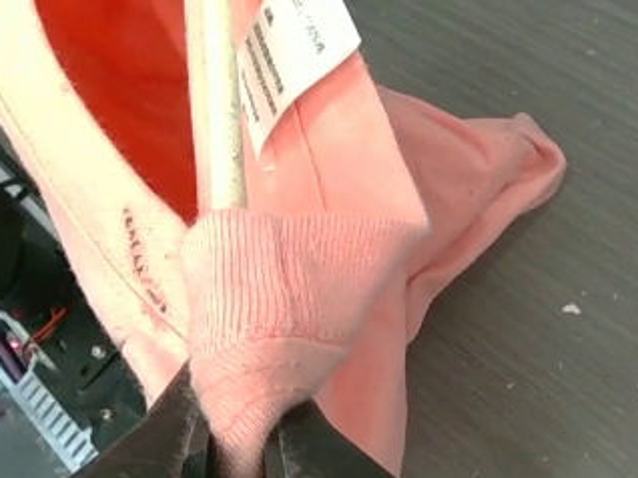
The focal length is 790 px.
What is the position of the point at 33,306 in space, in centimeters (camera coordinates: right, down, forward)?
(-22.6, 5.3, 60.4)

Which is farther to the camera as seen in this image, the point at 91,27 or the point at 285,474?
the point at 91,27

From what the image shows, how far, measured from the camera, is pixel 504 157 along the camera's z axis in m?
0.51

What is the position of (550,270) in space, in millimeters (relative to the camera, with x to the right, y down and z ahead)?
(151, 21, 532)

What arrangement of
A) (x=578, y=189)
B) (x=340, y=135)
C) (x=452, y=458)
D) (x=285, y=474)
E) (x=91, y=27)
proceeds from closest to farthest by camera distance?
(x=285, y=474), (x=340, y=135), (x=91, y=27), (x=452, y=458), (x=578, y=189)

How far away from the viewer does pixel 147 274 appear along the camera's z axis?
16.2cm

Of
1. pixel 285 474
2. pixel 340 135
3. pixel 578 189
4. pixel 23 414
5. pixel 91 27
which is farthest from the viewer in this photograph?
pixel 23 414

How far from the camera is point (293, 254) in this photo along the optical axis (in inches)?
4.53

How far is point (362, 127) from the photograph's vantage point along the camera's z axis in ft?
0.48

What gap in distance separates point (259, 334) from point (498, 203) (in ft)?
1.43

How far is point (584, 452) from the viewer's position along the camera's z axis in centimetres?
48.9

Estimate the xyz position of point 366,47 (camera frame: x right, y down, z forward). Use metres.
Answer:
(0.036, -0.150, 0.635)

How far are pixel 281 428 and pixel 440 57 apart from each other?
539 millimetres

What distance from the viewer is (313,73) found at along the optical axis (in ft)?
0.48

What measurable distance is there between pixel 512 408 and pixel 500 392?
1.3cm

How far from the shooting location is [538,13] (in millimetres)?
597

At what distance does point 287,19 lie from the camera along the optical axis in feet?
0.50

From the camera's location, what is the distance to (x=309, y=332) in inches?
4.46

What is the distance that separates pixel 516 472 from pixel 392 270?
1.340ft

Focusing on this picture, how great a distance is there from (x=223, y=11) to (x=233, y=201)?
4.4 centimetres

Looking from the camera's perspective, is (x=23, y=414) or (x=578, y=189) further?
(x=23, y=414)

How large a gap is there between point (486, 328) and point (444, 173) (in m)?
0.11
